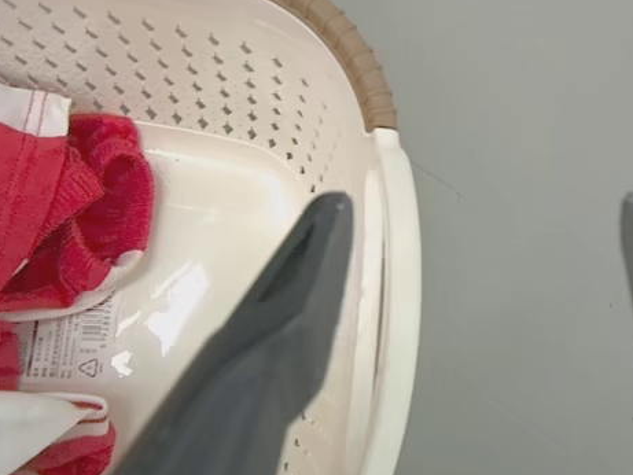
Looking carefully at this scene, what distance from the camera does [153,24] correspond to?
29.6cm

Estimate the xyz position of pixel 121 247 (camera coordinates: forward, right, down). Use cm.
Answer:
(37.6, -9.6, 0.4)

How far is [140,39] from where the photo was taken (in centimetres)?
30.8

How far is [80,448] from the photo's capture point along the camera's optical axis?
0.344 m

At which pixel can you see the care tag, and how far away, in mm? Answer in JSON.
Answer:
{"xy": [72, 349], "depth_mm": 370}

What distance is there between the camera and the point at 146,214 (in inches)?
14.94

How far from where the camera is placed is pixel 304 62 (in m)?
0.276

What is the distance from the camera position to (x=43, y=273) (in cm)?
36.9

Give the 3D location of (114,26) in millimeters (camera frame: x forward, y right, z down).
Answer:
(304, -84, -89)

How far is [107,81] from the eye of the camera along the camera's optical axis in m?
0.349

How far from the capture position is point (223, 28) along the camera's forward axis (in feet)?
0.933
